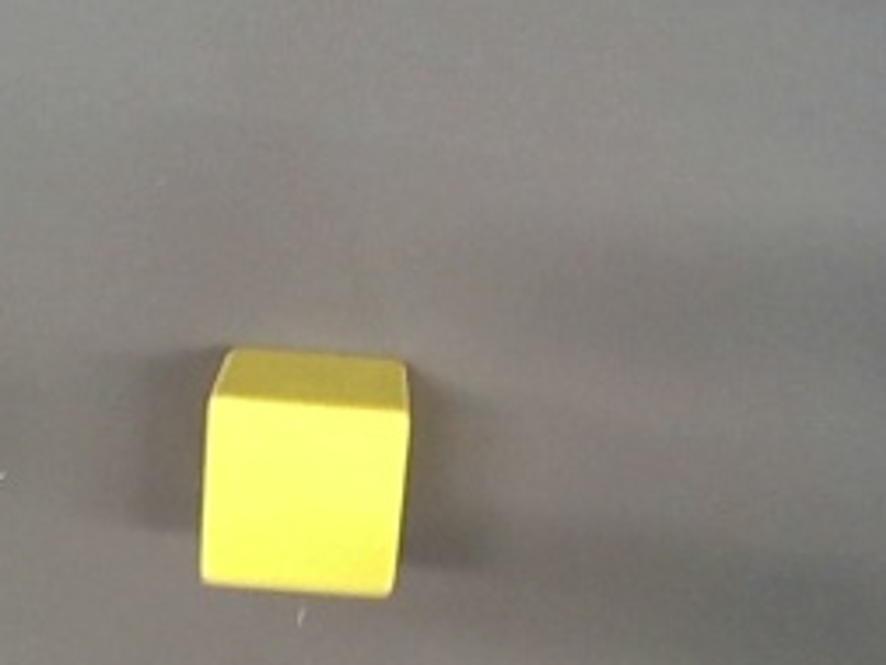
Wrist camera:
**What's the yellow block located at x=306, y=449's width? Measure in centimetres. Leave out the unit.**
4.9

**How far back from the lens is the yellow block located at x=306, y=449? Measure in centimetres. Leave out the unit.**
33.7

